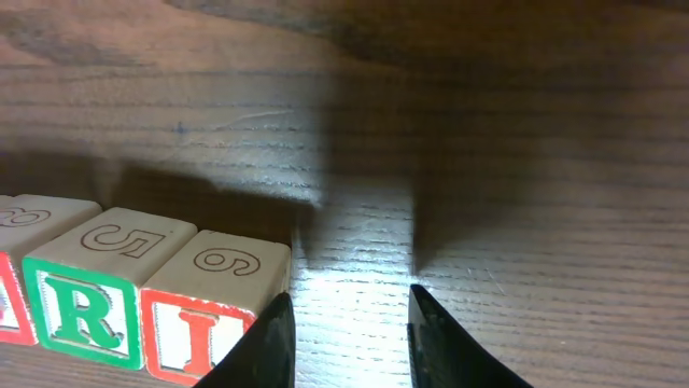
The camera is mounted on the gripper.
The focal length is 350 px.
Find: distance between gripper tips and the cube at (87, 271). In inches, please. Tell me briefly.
The distance from the fingertips to the cube at (87, 271) is 2.5 in.

